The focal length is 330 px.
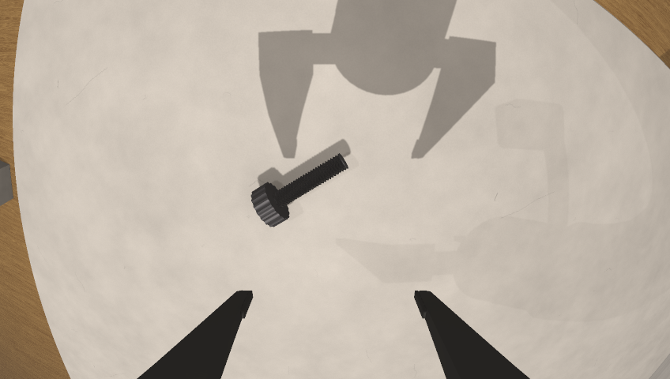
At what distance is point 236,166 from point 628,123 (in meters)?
0.341

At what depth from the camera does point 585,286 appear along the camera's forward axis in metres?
0.277

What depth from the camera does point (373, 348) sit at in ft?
0.965

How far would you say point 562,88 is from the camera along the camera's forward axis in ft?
0.674

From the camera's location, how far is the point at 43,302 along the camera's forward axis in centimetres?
28.7

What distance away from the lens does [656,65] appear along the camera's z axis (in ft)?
0.628

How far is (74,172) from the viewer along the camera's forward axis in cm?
22.7

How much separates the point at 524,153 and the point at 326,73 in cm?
16.0

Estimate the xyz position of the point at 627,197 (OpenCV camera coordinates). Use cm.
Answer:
(29.4, 0.8, 24.0)

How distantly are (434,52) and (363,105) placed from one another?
6.1cm

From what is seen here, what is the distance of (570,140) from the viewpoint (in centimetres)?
22.0

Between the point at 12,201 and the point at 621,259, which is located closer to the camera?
the point at 621,259

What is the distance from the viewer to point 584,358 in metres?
0.329

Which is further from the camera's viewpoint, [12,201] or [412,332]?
[12,201]

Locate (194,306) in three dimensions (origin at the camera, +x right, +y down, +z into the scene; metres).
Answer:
(-0.130, 0.109, 0.275)

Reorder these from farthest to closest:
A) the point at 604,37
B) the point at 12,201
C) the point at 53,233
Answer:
the point at 12,201
the point at 53,233
the point at 604,37

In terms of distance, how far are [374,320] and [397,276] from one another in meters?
0.051
